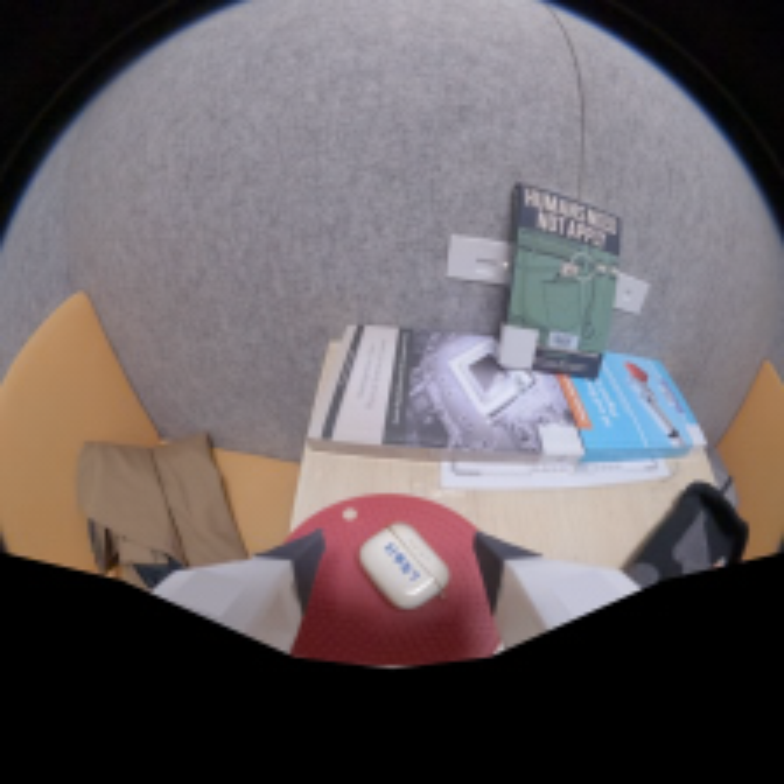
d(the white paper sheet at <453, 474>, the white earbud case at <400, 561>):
103 millimeters
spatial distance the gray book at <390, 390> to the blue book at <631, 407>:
297 millimeters
